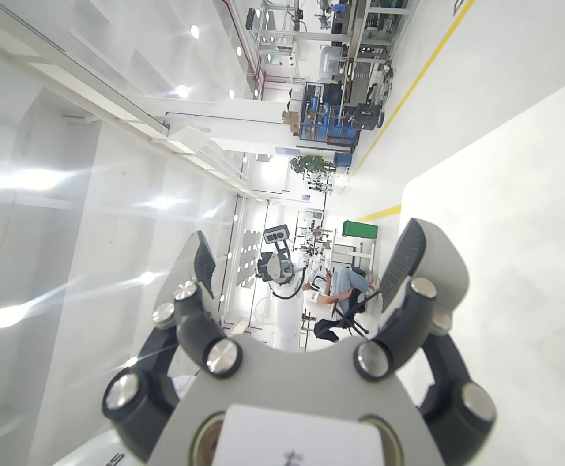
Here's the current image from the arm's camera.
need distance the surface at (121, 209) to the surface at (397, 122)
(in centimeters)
514.7cm.
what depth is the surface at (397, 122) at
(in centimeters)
273.9cm.
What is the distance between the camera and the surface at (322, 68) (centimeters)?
380.0cm.
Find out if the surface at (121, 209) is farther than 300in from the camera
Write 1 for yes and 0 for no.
0
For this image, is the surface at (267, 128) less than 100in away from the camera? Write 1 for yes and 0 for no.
0
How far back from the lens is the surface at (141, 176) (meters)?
4.297m.
